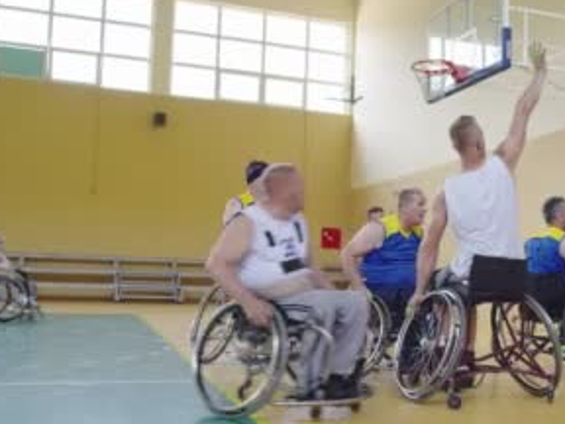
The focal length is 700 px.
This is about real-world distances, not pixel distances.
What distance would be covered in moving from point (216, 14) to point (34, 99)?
309 centimetres

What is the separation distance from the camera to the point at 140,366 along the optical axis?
3.88 meters

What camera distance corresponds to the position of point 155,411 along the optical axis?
2.59m

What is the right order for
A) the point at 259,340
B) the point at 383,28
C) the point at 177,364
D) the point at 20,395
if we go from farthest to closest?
the point at 383,28 > the point at 177,364 > the point at 20,395 > the point at 259,340

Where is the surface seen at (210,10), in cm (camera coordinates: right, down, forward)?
(-112, -325, 1175)

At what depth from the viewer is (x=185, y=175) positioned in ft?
37.3

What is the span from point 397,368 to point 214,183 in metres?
8.72

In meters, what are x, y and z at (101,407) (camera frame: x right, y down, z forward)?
(-0.66, 0.72, 2.68)

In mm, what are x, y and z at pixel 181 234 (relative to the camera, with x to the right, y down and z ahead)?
(-1547, 362, 11286)

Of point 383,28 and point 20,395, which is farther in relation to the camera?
point 383,28

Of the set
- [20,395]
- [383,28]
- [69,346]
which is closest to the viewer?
[20,395]

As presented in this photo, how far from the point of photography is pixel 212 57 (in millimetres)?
11688

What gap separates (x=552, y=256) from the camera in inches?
143

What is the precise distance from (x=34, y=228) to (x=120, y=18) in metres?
3.48

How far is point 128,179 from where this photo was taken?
1120 cm

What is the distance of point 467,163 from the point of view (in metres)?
2.79

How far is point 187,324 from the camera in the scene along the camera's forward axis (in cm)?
694

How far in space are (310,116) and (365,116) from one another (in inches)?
41.4

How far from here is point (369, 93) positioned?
11.0 metres

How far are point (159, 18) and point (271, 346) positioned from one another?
9.85m

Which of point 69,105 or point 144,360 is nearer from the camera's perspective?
point 144,360

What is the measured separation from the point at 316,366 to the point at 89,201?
917cm
